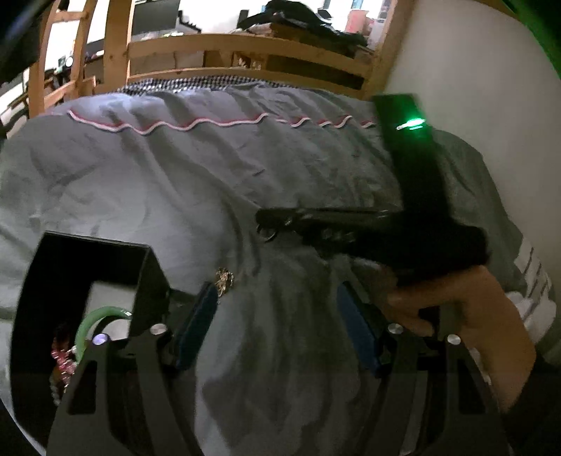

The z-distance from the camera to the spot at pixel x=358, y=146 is thirty-eight centimetres.
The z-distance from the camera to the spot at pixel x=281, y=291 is nineteen centimetres.
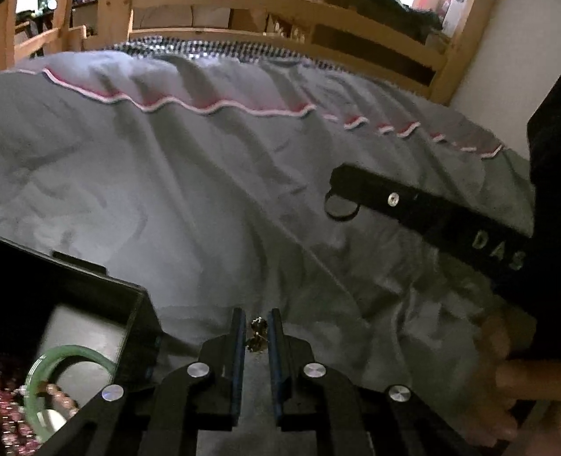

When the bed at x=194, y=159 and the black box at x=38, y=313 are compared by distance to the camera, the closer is the black box.
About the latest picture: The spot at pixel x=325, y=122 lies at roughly thirty-three centimetres from the camera.
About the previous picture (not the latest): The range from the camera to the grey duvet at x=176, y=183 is twenty-two centimetres.
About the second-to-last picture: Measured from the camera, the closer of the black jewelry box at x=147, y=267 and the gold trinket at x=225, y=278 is the black jewelry box.
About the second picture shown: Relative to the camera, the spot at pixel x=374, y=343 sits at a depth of nineteen centimetres.
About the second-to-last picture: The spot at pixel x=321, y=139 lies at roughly thirty-four centimetres from the camera.
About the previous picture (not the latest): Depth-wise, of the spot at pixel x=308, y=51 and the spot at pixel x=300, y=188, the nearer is the spot at pixel x=300, y=188.
